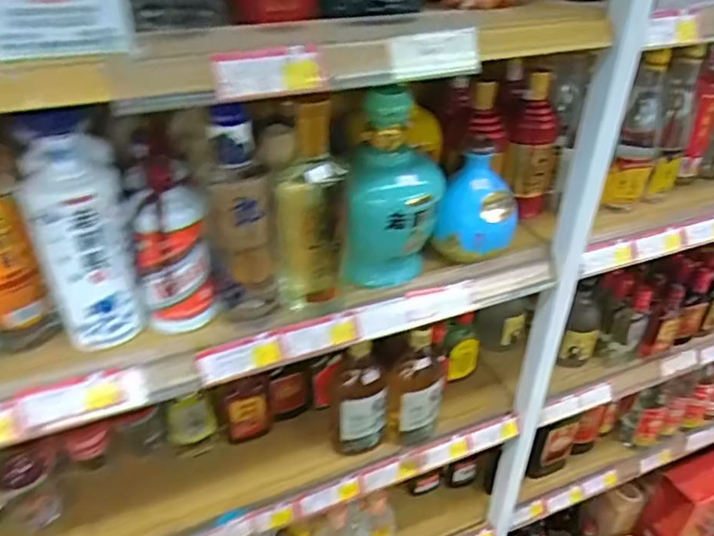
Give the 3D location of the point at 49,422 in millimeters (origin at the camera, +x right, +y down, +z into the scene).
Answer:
(-299, 150, 577)

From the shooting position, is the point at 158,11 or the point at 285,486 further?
the point at 285,486

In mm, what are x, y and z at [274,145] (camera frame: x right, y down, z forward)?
(-90, -134, 648)

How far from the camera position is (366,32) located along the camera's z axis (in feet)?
1.663

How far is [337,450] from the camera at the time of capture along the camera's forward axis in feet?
2.906

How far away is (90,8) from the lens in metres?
0.422

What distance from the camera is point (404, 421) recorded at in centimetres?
84.8

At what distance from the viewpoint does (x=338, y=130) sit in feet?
2.530

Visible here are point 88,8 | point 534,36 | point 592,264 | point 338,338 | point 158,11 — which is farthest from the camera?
point 592,264

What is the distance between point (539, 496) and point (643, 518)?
43.4 cm

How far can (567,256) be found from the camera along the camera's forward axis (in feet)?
2.540

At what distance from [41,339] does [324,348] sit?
0.298 metres

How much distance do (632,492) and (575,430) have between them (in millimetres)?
336

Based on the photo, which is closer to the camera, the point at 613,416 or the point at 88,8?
the point at 88,8

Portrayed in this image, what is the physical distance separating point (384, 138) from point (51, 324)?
0.406m

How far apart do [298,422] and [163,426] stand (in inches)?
7.90

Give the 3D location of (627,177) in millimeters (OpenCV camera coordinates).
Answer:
(386, -129, 841)

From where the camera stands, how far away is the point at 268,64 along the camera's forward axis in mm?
482

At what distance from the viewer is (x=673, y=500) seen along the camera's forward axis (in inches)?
55.07

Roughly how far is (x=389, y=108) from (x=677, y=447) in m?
1.066

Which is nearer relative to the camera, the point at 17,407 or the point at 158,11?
the point at 158,11

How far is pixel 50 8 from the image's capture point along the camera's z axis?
0.415 m

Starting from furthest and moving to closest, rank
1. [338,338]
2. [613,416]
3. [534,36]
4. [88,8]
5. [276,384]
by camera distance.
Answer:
[613,416] > [276,384] > [338,338] > [534,36] > [88,8]
